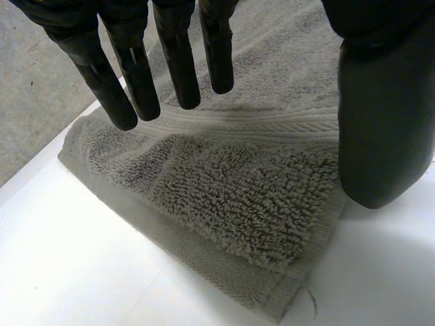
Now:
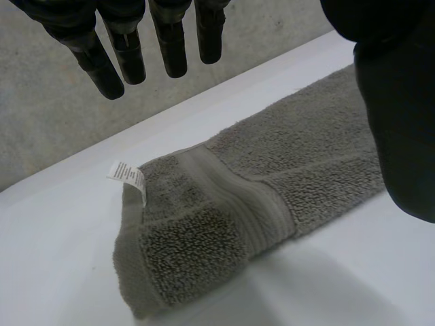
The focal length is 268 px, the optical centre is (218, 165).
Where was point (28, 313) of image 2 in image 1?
out of view
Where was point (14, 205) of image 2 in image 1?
out of view
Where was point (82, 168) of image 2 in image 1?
[15, 192]
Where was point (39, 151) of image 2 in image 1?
out of view
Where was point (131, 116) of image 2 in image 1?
[56, 122]
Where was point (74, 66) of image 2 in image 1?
out of view
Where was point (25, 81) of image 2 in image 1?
out of view
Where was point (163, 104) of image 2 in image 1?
[87, 99]
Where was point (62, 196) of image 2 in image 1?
out of view
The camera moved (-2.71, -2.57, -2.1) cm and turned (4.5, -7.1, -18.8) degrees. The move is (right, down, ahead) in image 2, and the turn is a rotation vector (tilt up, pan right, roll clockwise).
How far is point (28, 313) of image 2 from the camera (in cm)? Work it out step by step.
In image 1: out of view, so can't triangulate
Depth by eye ~ 20.1 cm
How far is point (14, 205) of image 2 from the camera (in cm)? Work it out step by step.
In image 1: out of view, so can't triangulate
Depth by eye ~ 44.4 cm
